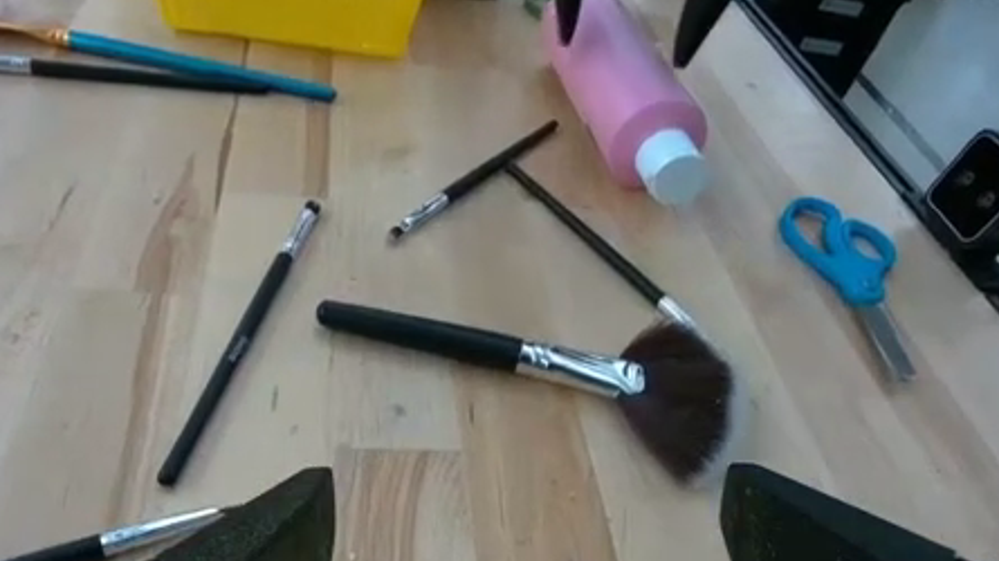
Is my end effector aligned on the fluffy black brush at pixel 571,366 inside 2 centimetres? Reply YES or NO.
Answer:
NO
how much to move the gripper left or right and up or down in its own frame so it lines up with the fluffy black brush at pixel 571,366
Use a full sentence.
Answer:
Move the gripper 3 centimetres to the right and 3 centimetres down.
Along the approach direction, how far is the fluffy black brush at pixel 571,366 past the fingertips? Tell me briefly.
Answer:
Roughly 14 centimetres.
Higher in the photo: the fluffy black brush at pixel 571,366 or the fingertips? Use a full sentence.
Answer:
In the photo, the fluffy black brush at pixel 571,366 appears higher than the fingertips.
